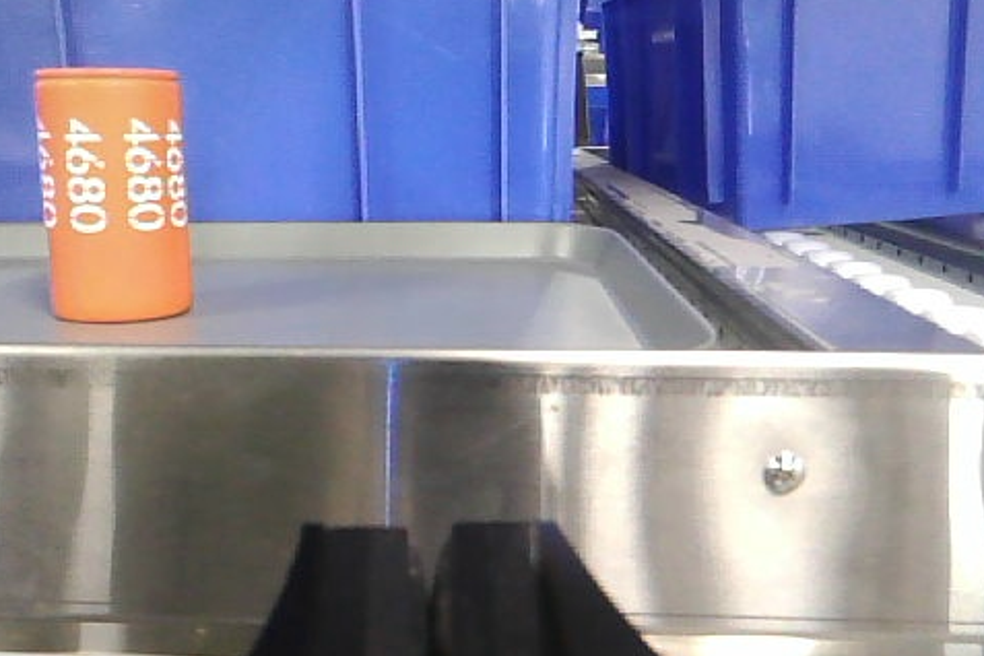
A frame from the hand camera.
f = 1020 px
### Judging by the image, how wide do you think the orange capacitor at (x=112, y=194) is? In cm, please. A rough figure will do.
5 centimetres.

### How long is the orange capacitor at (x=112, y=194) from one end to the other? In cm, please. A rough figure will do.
8 centimetres.

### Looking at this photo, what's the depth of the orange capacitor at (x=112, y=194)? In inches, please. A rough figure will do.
13 inches.

